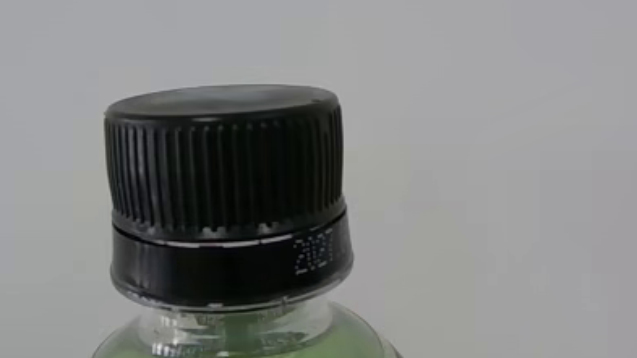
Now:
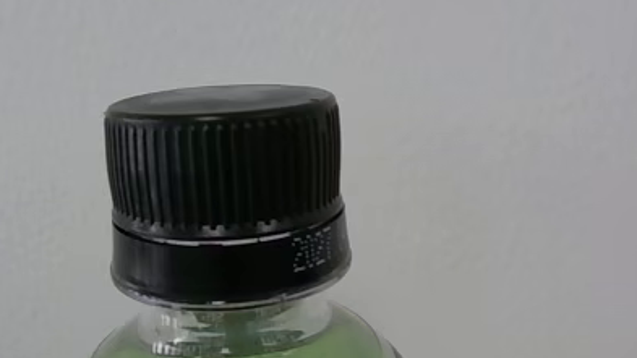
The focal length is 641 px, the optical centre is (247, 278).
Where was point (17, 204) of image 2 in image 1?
[93, 253]
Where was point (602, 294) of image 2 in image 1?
[557, 314]
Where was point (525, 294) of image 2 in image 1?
[497, 315]
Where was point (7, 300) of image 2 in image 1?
[84, 328]
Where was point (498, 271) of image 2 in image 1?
[474, 298]
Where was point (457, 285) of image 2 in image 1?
[442, 310]
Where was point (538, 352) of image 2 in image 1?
out of view
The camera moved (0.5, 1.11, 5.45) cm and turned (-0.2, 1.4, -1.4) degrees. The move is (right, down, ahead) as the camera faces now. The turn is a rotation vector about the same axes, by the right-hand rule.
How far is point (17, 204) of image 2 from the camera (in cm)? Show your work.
Same point in image 1: (93, 253)
Lens distortion: small
Without the rotation = (93, 253) rotated by (0.2, -1.4, 1.4) degrees = (77, 247)
Parallax in x = 77 - 17 = 60 px
Pixels from centre = 77 - 247 = -170 px
Depth = (focal length × move right - pixels from centre × move ahead) / parallax = (641 × 0.5 - (-170) × 5.45) / 60 = (320.5 - (-926.5)) / 60 = 1247 / 60 = 20.8 cm
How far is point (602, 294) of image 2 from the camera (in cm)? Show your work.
Same point in image 1: (557, 314)
Lens distortion: small
Without the rotation = (557, 314) rotated by (0.2, -1.4, 1.4) degrees = (537, 319)
Parallax in x = 537 - 602 = -65 px
Pixels from centre = 537 - 247 = 290 px
Depth = (focal length × move right - pixels from centre × move ahead) / parallax = (641 × 0.5 - 290 × 5.45) / (-65) = (320.5 - 1580.5) / (-65) = -1260 / (-65) = 19.4 cm
